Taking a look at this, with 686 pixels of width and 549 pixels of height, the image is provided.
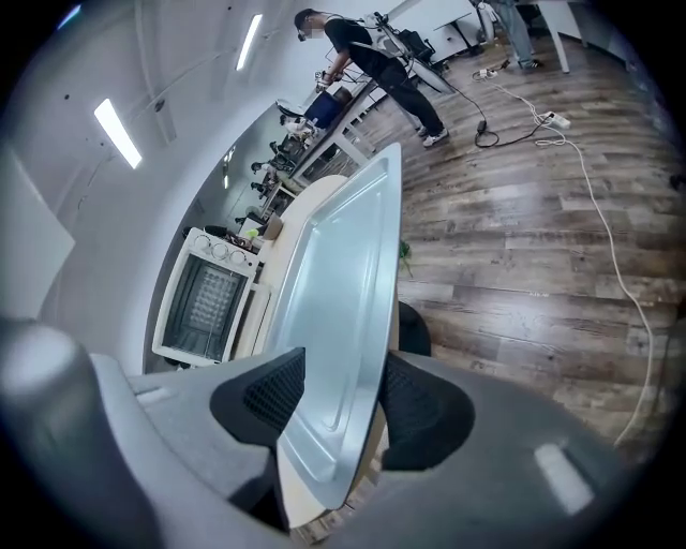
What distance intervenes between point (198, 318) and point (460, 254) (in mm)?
1309

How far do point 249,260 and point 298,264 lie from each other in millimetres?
378

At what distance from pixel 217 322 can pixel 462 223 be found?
1362mm

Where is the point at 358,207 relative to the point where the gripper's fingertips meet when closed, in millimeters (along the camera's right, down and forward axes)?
(27, -122, 59)

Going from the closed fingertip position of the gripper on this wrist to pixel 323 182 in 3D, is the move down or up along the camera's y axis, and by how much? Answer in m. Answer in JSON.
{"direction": "up", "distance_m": 0.280}

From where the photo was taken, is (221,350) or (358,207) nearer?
(358,207)

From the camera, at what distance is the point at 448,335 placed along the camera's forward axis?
25.40 inches

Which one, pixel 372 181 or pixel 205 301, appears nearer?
pixel 372 181

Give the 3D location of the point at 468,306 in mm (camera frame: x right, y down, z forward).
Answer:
(591, 159, 621)

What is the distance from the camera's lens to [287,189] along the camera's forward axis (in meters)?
3.965

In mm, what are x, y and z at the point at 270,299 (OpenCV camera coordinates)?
(-155, 63, 343)

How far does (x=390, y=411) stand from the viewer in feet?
0.232

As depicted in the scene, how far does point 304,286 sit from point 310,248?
60 mm

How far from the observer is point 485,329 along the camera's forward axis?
532 mm

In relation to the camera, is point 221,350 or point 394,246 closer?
point 394,246

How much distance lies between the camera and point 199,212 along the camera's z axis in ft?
10.775

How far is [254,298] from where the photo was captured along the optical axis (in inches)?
18.98

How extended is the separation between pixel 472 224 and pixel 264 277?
1019 mm

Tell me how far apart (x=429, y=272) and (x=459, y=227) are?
31.3 centimetres

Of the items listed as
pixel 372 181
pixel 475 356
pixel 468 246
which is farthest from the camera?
pixel 468 246

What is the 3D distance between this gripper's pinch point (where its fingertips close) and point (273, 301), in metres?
0.260

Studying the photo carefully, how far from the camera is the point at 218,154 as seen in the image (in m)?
2.747

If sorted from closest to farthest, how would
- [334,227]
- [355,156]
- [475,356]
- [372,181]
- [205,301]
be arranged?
[372,181], [334,227], [475,356], [205,301], [355,156]

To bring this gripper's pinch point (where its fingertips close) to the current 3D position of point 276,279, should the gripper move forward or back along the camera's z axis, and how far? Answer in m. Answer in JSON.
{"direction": "forward", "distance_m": 0.266}

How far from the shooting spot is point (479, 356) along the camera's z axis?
0.508 metres

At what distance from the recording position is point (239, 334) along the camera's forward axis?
47.9 centimetres

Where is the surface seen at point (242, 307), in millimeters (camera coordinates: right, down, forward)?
(-319, 117, 478)
